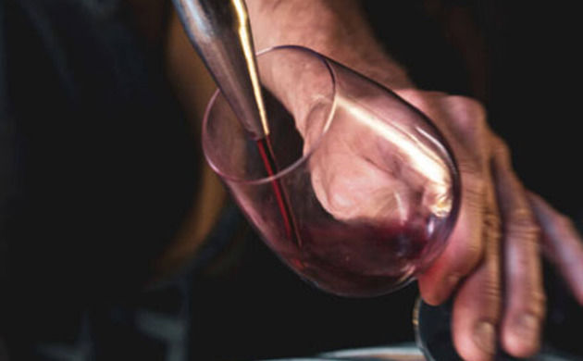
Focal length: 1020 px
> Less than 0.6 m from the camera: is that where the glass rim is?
Yes.
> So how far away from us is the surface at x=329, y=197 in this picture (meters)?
0.454 m.
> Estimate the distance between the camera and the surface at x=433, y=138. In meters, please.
0.463 m.
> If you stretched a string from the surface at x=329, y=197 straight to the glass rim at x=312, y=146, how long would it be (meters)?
0.028 m.
